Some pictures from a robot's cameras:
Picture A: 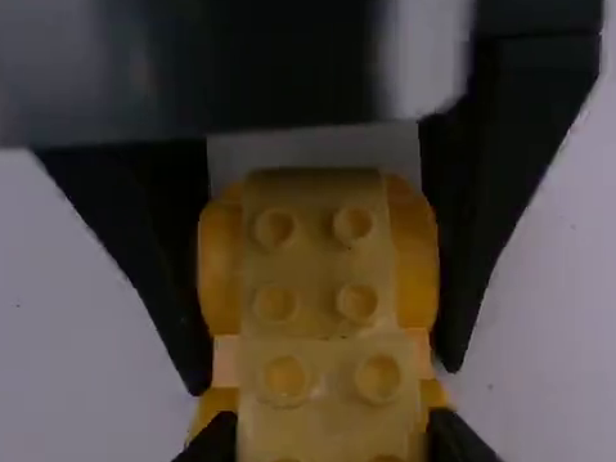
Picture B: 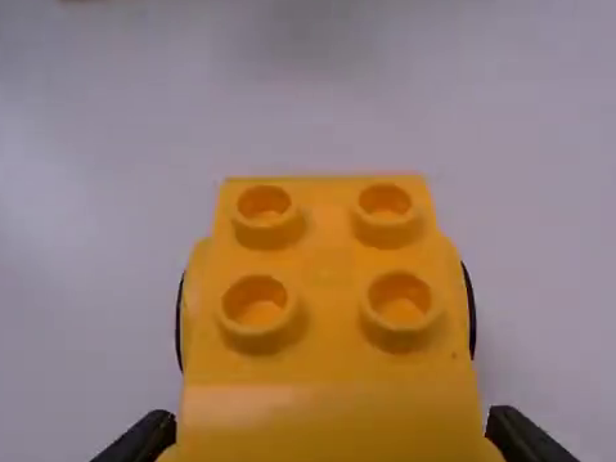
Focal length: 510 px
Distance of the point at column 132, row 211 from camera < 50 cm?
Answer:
yes
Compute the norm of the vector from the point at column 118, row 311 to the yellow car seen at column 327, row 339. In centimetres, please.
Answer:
12.9
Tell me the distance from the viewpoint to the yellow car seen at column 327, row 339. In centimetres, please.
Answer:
5.8
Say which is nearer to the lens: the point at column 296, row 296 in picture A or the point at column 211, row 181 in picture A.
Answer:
point at column 296, row 296 in picture A
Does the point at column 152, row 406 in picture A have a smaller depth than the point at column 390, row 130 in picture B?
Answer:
yes
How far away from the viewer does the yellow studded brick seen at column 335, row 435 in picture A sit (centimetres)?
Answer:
8.0
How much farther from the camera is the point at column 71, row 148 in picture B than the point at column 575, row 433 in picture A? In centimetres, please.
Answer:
11.8
